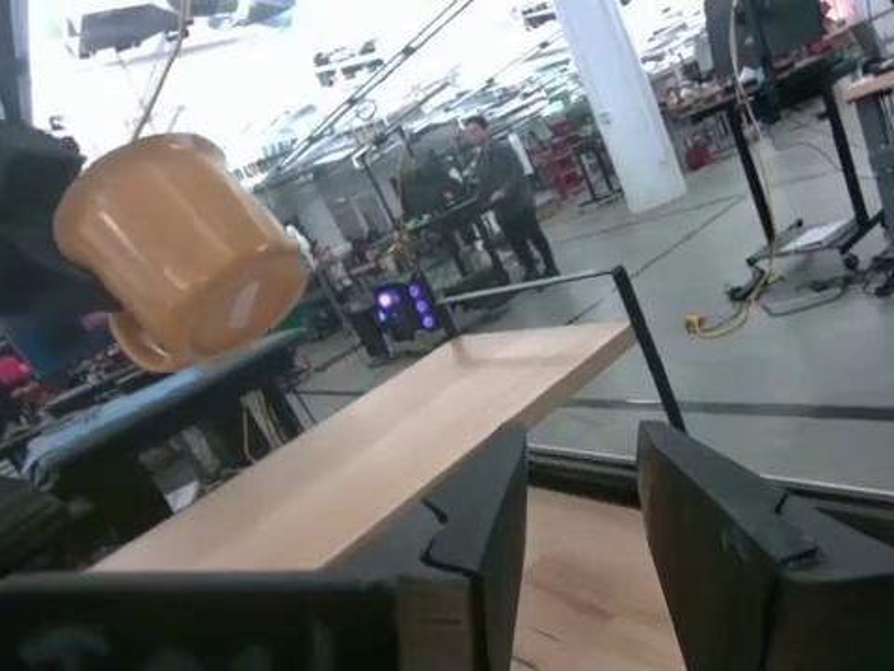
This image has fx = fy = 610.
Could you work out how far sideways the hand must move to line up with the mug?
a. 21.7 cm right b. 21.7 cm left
b. 21.7 cm left
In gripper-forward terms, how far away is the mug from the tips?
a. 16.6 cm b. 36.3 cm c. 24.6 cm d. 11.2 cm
c. 24.6 cm
